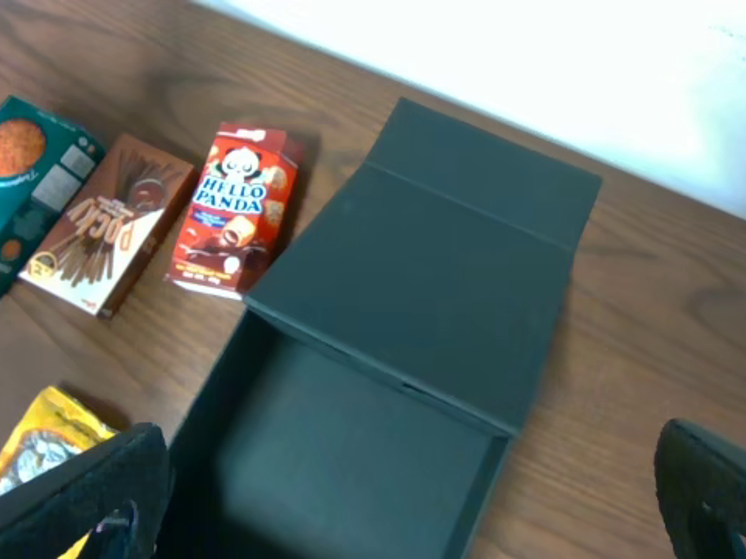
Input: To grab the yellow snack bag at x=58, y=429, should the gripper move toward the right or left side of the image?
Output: Left
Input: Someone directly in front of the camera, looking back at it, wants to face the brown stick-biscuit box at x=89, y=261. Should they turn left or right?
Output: Right
